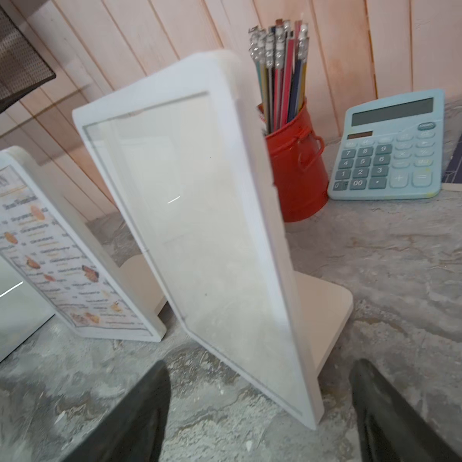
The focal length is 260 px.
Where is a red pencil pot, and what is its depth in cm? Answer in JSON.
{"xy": [295, 146], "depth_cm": 27.7}
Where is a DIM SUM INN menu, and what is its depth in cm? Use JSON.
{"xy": [3, 207], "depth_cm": 24.4}
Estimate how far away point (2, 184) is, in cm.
22.9
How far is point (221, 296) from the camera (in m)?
0.181
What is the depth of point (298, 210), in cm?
33.3
